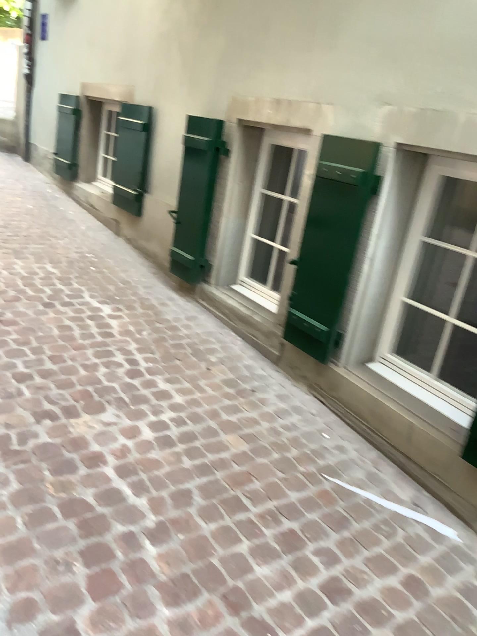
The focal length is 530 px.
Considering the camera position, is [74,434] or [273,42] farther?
[273,42]

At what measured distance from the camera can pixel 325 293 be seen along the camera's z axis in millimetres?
2516

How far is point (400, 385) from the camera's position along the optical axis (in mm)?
2400

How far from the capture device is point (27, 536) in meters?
1.54

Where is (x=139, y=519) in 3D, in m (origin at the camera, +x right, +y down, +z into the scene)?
(-0.31, 0.66, 1.70)

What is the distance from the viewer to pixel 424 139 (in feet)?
6.87

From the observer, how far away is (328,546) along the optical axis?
1739mm

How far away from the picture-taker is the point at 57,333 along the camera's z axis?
276cm

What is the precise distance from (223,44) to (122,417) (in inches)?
90.6

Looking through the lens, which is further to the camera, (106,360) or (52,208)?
(52,208)

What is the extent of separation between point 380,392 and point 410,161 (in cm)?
103

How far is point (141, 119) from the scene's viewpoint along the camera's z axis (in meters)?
4.09

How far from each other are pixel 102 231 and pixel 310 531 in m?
3.50

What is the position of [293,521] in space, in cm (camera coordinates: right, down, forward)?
(19, 72, 182)

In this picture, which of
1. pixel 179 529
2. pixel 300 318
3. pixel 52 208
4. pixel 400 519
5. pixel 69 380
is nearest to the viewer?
pixel 179 529

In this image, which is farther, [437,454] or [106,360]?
[106,360]

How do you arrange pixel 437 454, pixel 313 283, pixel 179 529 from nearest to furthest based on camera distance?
pixel 179 529 → pixel 437 454 → pixel 313 283

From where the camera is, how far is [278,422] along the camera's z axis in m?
2.40

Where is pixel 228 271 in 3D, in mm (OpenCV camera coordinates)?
(-60, -265, 3494)

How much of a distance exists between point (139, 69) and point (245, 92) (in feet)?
5.24

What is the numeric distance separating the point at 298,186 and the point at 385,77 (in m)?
1.22

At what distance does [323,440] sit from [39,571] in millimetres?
1279

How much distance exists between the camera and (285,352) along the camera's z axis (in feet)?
9.46
